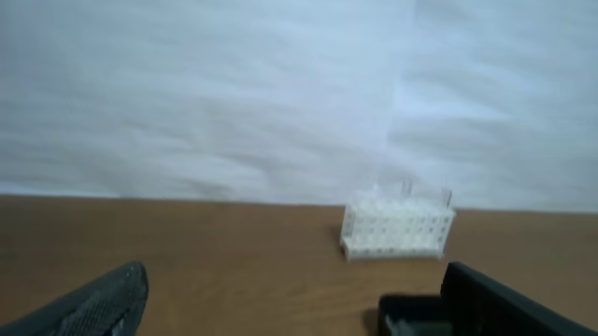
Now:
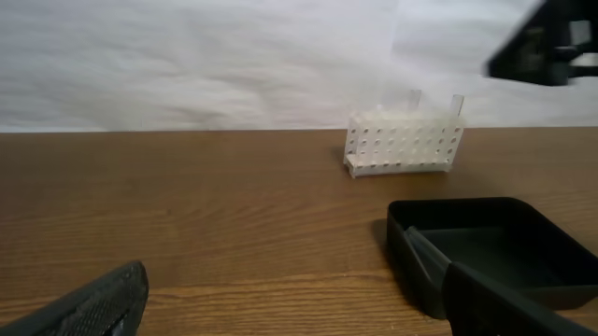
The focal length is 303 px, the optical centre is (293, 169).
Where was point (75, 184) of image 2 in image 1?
[84, 254]
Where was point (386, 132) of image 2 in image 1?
[379, 220]
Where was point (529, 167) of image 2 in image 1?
[517, 256]
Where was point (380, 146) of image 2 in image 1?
[374, 232]
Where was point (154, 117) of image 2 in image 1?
[165, 186]
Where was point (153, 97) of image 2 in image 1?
[166, 169]
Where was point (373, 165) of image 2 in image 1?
[367, 250]
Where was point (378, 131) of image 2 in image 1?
[372, 219]
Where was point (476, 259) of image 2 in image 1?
out of view
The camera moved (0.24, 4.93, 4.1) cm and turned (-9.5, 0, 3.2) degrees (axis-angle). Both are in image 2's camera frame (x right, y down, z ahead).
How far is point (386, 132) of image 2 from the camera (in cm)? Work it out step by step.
Match in image 1: (379, 220)
Lens distortion: small
With the camera's turn undone = (379, 220) rotated by (9.5, 0, -3.2) degrees = (379, 165)
Shift in y = 165 - 132 = 33 px
Pixels from centre = 165 - 169 = -4 px
Depth = (focal length * move down - pixels from centre * move ahead) / shift = (303 * 4.93 - (-4) * 4.1) / 33 = (1493.79 - (-16.4)) / 33 = 1510.19 / 33 = 45.8 cm
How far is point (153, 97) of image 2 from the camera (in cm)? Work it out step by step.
Match in image 1: (166, 169)
Lens distortion: small
With the camera's turn undone = (166, 169) rotated by (9.5, 0, -3.2) degrees = (163, 126)
Shift in y = 126 - 97 = 29 px
Pixels from centre = 126 - 169 = -43 px
Depth = (focal length * move down - pixels from centre * move ahead) / shift = (303 * 4.93 - (-43) * 4.1) / 29 = (1493.79 - (-176.3)) / 29 = 1670.09 / 29 = 57.6 cm
